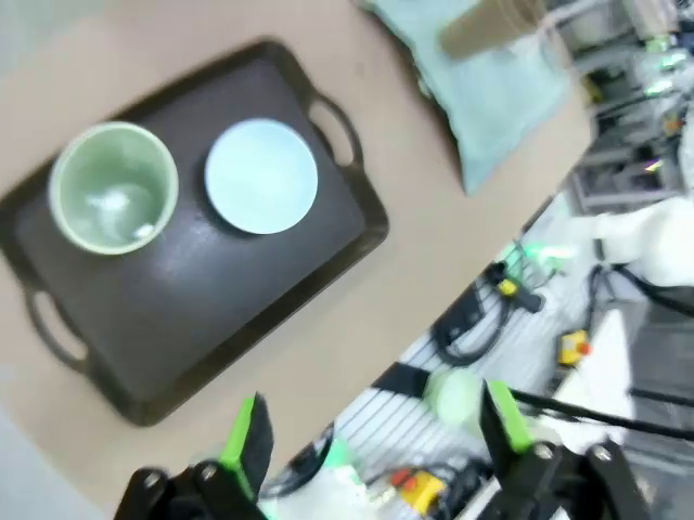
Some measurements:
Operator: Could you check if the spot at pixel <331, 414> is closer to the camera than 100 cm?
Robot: Yes.
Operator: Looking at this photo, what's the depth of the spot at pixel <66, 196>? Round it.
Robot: 22 cm.
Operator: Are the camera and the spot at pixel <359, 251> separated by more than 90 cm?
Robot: No.
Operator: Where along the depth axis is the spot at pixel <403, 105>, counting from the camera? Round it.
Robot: 52 cm.
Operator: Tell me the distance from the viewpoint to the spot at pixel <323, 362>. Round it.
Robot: 48 cm.
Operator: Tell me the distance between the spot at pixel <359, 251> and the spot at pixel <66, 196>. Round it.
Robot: 33 cm.
